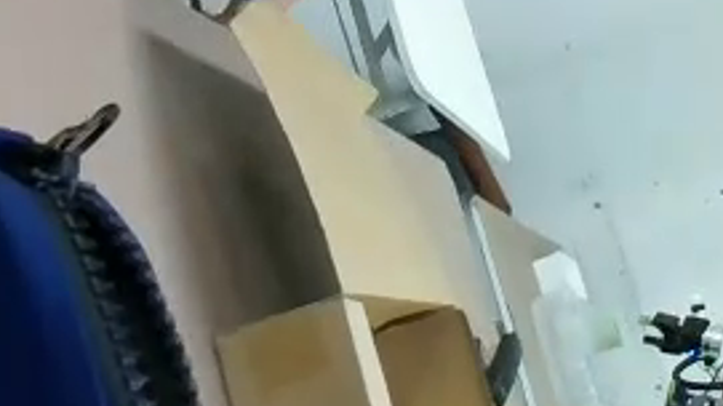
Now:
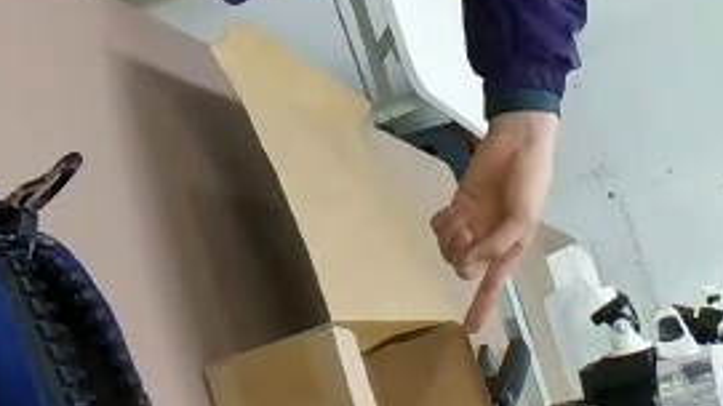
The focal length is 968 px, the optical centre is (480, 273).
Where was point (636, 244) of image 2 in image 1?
[621, 253]
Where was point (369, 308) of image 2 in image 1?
[376, 285]
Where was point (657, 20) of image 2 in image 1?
[647, 33]
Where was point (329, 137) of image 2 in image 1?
[340, 119]
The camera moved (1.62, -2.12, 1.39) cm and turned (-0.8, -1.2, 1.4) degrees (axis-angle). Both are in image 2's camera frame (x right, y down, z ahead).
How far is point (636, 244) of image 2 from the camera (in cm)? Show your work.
Match in image 1: (621, 253)
Lens distortion: small
Corrected for the turn = (621, 253) rotated by (0.8, 1.2, -1.4) degrees = (641, 236)
Disparity in y = 236 - 244 = -8 px, too small to triangulate
Estimated depth ~ 361.5 cm
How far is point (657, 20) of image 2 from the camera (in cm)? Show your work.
Match in image 1: (647, 33)
Lens distortion: too large to triangulate
Estimated depth ~ 359.2 cm
